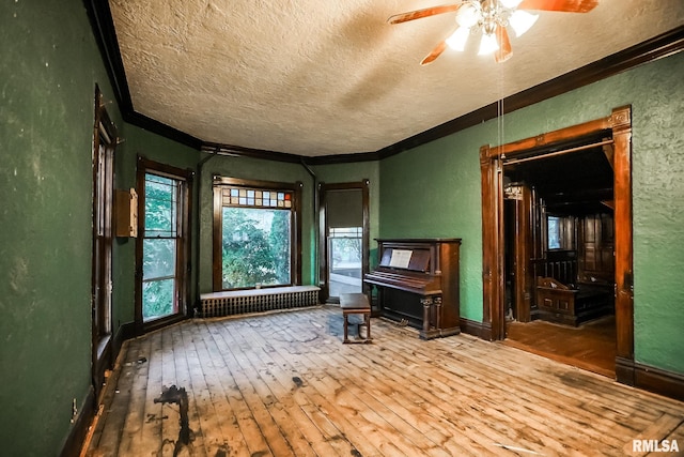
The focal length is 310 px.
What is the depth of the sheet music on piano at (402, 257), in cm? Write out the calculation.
Edge pixels: (390, 259), (410, 259)
True span: about 29.1 cm
Apparent span = 410 - 390 = 20 px
Depth = focal length * true span / apparent span = 310 * 29.1 / 20 = 451.1 cm
